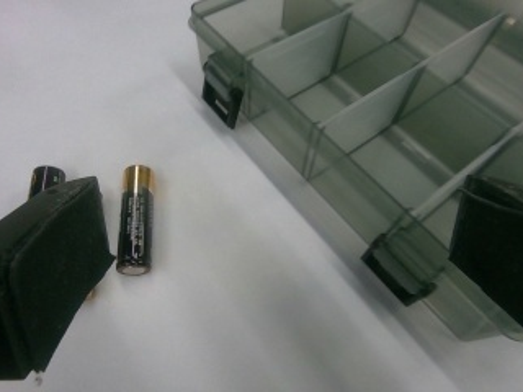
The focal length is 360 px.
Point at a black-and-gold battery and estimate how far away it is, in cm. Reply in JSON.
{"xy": [134, 258], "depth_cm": 14.7}
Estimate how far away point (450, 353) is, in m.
0.139
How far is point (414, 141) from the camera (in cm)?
18.7
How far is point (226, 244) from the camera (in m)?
0.160
